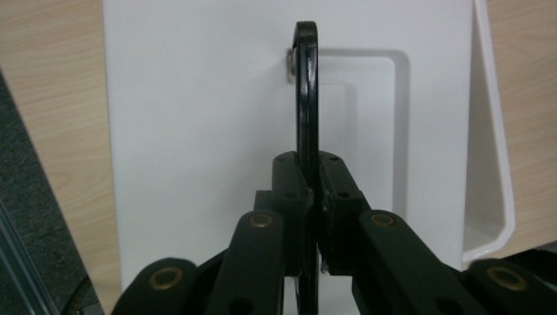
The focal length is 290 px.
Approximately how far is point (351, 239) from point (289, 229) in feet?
0.058

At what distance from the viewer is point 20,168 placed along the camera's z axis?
92.3 centimetres

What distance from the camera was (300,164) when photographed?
9.9cm

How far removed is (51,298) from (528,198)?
132.9 cm

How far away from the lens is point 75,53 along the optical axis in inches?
10.80

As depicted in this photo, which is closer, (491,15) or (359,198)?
(359,198)

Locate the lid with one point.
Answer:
(199,131)

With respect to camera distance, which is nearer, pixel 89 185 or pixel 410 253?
pixel 410 253

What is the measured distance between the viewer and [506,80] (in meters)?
0.324

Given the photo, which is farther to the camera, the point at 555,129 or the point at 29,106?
the point at 555,129

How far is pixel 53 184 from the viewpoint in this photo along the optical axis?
29.0 cm

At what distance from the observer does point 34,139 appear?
0.280 meters

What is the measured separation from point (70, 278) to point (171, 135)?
113.8 cm

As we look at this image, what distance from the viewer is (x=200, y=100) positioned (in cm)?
15.1

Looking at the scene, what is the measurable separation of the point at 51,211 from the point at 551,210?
1255 millimetres

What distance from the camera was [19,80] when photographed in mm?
273

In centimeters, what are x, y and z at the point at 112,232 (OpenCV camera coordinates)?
(-17.7, 8.2, 30.3)

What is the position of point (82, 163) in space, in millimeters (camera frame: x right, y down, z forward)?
(-199, 7, 288)
